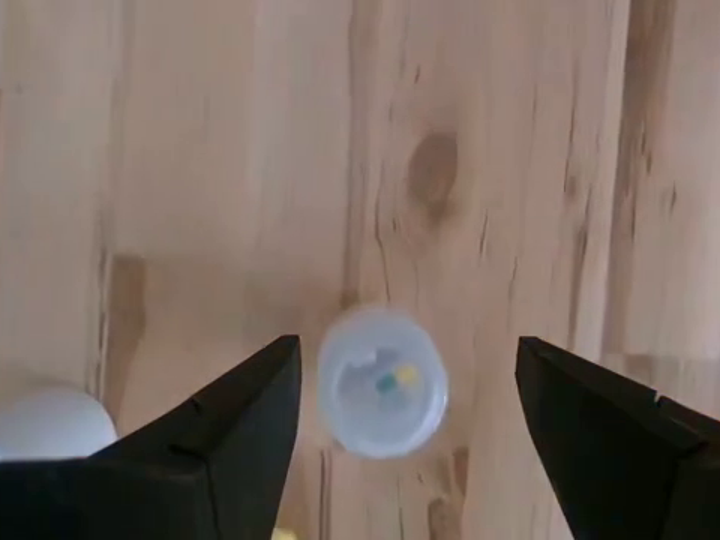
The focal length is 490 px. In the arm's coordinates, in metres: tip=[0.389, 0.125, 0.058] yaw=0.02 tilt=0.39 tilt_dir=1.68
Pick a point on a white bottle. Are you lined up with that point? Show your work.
White bottle: pixel (383, 377)
Spot straight below the gripper: (415, 352)
Offset right in the image ≈ -0.008 m
Offset up in the image ≈ -0.005 m
Image right, in the arm's axes = (cos(yaw), sin(yaw)) = (cos(0.02), sin(0.02)) = (1.000, 0.020)
Image up, in the arm's axes = (-sin(yaw), cos(yaw)) = (-0.020, 1.000)
Move = offset right × image right + offset up × image up = -0.008 × (1.000, 0.020) + (-0.005) × (-0.020, 1.000) = (-0.008, -0.005) m
New position = tip + move = (0.389, 0.125) + (-0.008, -0.005) = (0.381, 0.120) m
Distance to move = √((-0.008)² + (-0.005)²) = 0.009 m
Lined up (within 0.02 m)? 0.009 < 0.02, so yes
